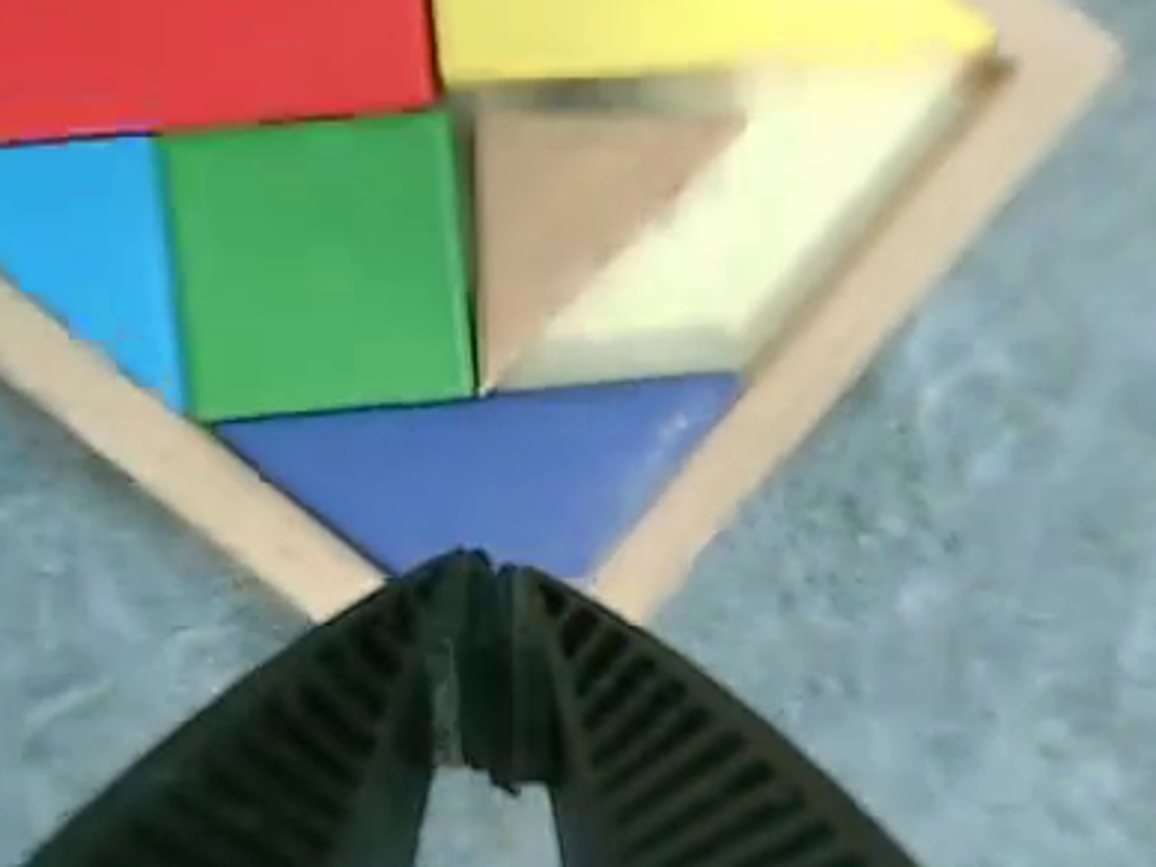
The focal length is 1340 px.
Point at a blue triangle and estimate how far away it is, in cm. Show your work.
Pixel: (64, 218)
Edge pixels: (21, 290), (144, 137)
Size in pixels = √((144 - 21)² + (290 - 137)²) = 196 px
Real size ≈ 2.4 cm
Depth = focal length · real size / size in pixels = 1340 · 2.4 / 196 = 16.4 cm
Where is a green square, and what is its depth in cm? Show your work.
Pixel: (317, 233)
Edge pixels: (178, 279), (462, 252)
Size in pixels = √((462 - 178)² + (279 - 252)²) = 285 px
Real size ≈ 3.4 cm
Depth = focal length · real size / size in pixels = 1340 · 3.4 / 285 = 16.0 cm
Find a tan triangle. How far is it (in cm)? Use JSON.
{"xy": [567, 183], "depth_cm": 16.4}
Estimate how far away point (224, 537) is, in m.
0.166
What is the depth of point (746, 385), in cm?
17.2
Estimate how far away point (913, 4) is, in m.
0.165
